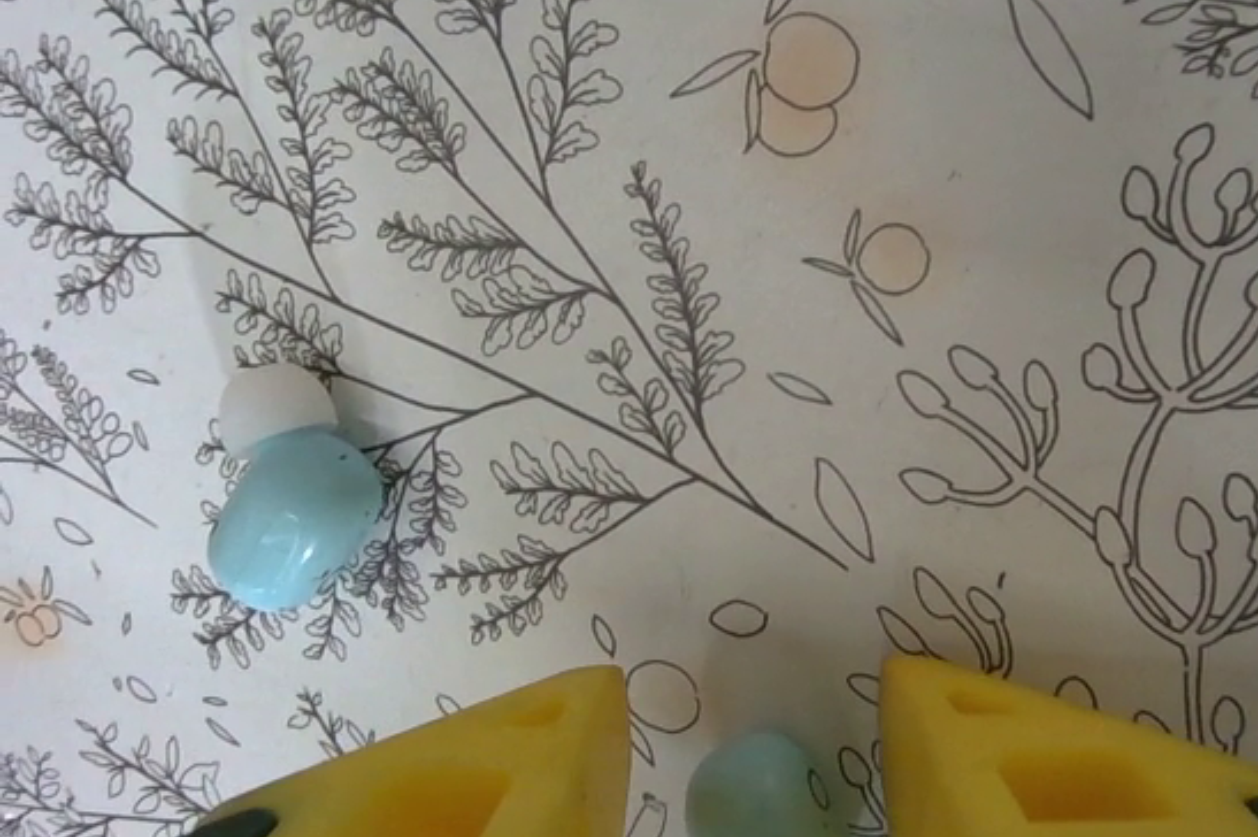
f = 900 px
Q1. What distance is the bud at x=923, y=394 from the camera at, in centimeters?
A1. 8.8 cm or so.

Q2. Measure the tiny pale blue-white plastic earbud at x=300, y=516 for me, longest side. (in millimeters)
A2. It's about 26 mm long.

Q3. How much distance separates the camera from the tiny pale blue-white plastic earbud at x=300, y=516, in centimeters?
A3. That's 9.5 cm.

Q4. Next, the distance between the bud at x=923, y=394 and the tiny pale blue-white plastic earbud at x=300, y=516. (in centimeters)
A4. Around 6.6 cm.

